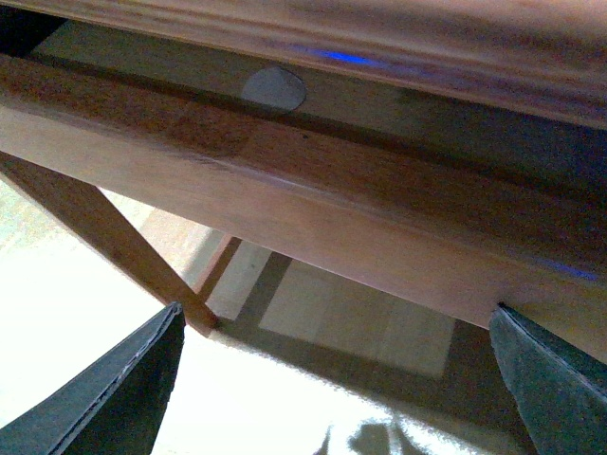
Q: Quick one: depth of the surface at (505, 233)?
A: I'd say 3.4 in.
Q: Quick one: depth of the surface at (38, 93)?
A: I'd say 5.1 in.
Q: Quick one: depth of the surface at (251, 104)?
A: I'd say 4.8 in.
Q: Quick one: depth of the surface at (337, 328)?
A: I'd say 27.9 in.
Q: Quick one: depth of the surface at (170, 317)?
A: I'd say 3.6 in.
Q: Quick one: depth of the surface at (227, 286)?
A: I'd say 30.4 in.
Q: How far is the surface at (38, 93) away from the surface at (251, 104)?
A: About 3.0 in.
